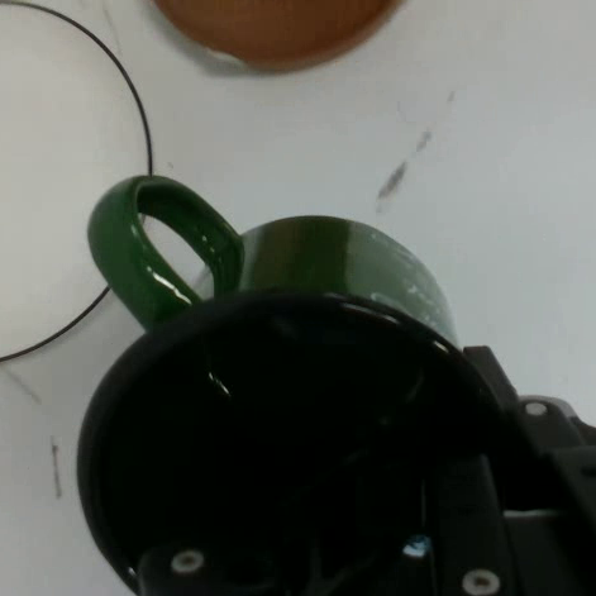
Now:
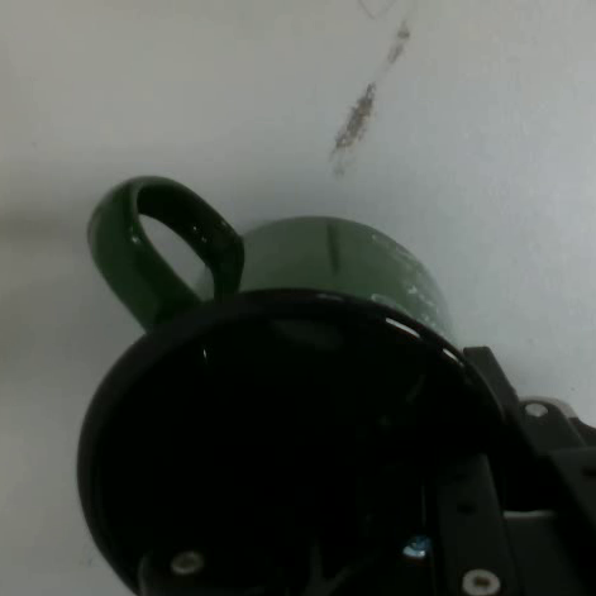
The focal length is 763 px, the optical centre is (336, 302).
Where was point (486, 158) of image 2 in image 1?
[470, 211]
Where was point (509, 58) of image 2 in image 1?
[489, 154]
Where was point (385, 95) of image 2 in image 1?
[412, 168]
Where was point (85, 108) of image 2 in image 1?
[232, 160]
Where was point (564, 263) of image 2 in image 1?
[515, 281]
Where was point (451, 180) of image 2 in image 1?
[447, 222]
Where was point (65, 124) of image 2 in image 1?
[219, 168]
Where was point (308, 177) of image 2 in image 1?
[359, 212]
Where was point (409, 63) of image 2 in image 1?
[428, 152]
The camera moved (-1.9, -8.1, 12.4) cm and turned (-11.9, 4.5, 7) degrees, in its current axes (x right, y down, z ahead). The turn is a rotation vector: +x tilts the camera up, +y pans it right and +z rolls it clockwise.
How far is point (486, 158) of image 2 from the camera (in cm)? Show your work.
In image 1: (470, 211)
Lens distortion: small
Without the rotation = (470, 211) rotated by (11.9, -4.5, -7) degrees = (392, 33)
Shift in y = 33 - 158 = -125 px
Pixels from centre = 33 - 302 = -269 px
Depth = (focal length * move down - pixels from centre * move ahead) / shift = (763 * (-8.1) - (-269) * 12.4) / (-125) = (-6180.3 - (-3335.6)) / (-125) = -2844.7 / (-125) = 22.8 cm
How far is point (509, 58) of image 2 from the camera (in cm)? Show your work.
In image 1: (489, 154)
Lens distortion: small
Without the rotation = (489, 154) rotated by (11.9, -4.5, -7) degrees = (405, -32)
Shift in x = 405 - 509 = -104 px
Pixels from centre = 405 - 336 = 69 px
Depth = (focal length * move right - pixels from centre * move ahead) / shift = (763 * (-1.9) - 69 * 12.4) / (-104) = (-1449.7 - 855.6) / (-104) = -2305.3 / (-104) = 22.2 cm
